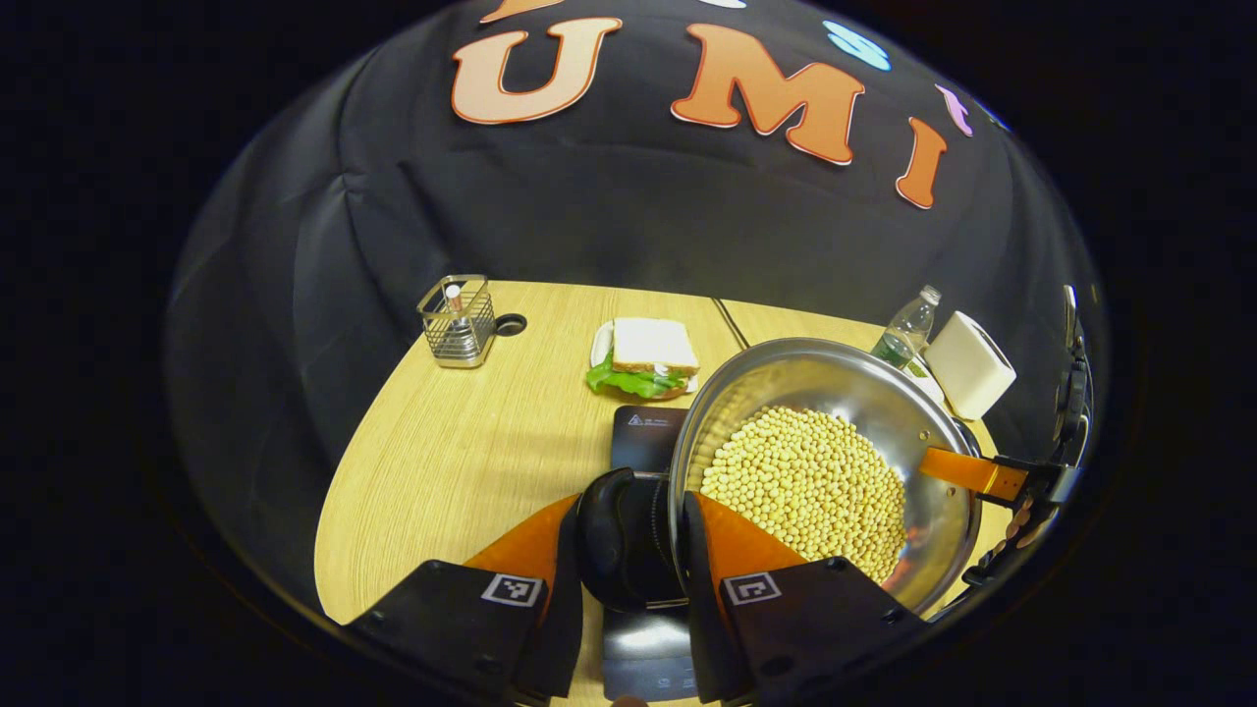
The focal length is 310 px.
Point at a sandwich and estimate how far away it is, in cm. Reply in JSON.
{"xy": [643, 361], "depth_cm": 36.3}
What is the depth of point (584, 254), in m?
0.592
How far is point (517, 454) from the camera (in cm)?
29.3
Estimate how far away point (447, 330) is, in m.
0.345
